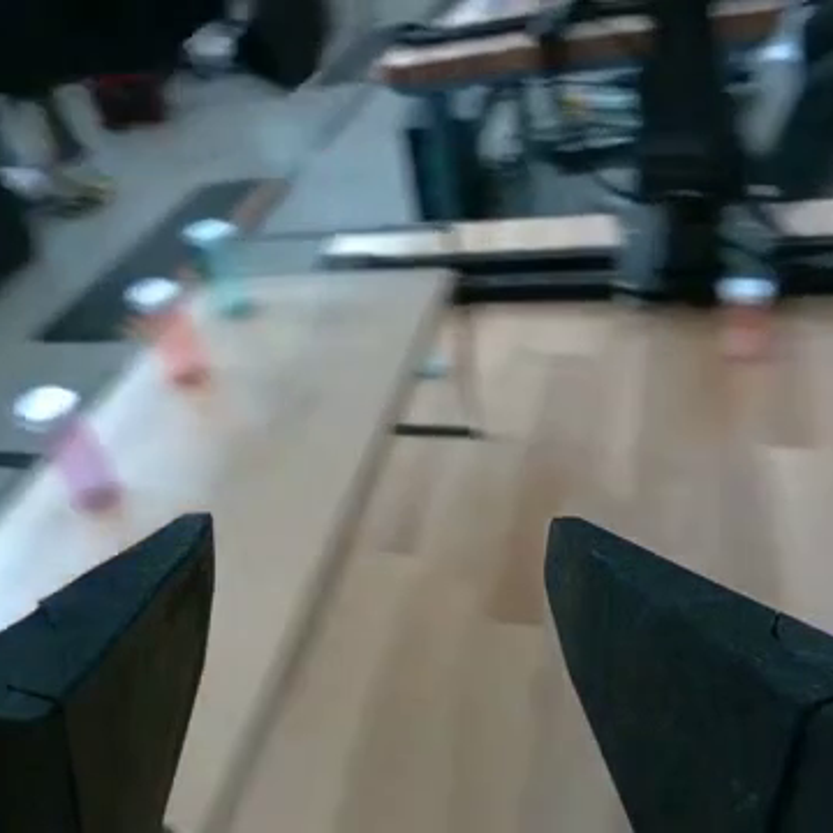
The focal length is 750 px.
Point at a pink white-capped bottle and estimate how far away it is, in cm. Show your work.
Position in the image: (47, 408)
Opposite edges: (37, 387), (96, 510)
Apparent size = √((96 - 37)² + (510 - 387)²) = 136 px
Real size ≈ 7.0 cm
Distance = focal length × real size / apparent size = 750 × 7.0 / 136 = 38.6 cm
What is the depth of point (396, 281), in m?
0.51
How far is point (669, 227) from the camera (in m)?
0.66
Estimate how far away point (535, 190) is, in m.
2.58
